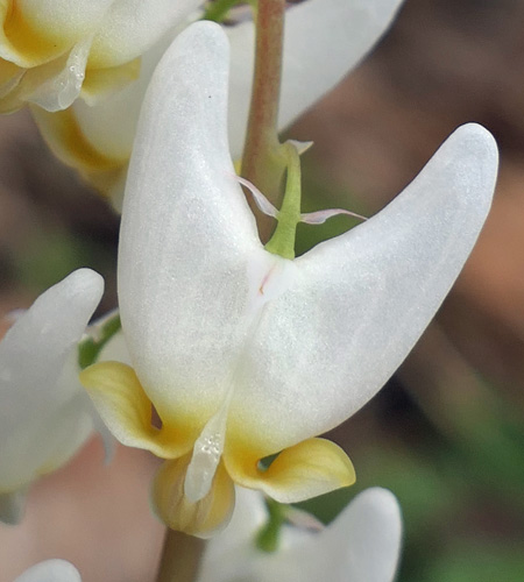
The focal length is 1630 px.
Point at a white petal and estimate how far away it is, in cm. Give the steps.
Pixel: (185, 232)
Edges: (185, 413), (192, 26)
Apparent size = √((192 - 185)² + (413 - 26)²) = 387 px
True size ≈ 1.4 cm
Distance from the camera = focal length · true size / apparent size = 1630 · 1.4 / 387 = 5.9 cm
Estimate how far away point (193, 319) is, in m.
0.059
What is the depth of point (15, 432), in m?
0.068
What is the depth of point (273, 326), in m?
0.058
